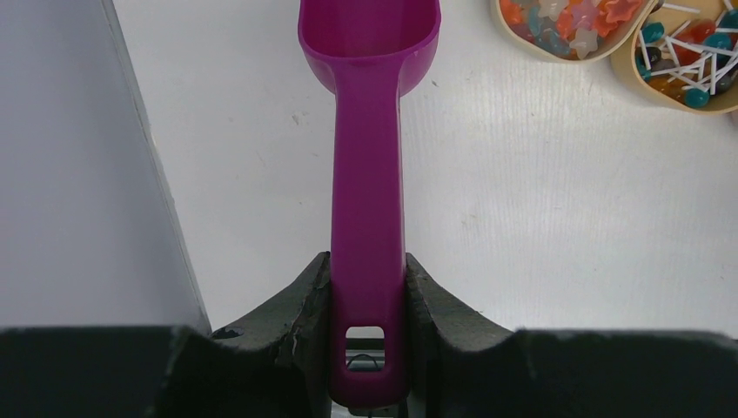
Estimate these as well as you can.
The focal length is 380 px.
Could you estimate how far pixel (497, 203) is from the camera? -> about 36.3 centimetres
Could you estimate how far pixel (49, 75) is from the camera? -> about 35.2 centimetres
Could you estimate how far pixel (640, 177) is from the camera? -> about 33.4 centimetres
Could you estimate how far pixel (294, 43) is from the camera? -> about 34.2 centimetres
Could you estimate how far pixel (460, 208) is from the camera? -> about 37.1 centimetres
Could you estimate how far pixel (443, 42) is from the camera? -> about 32.2 centimetres
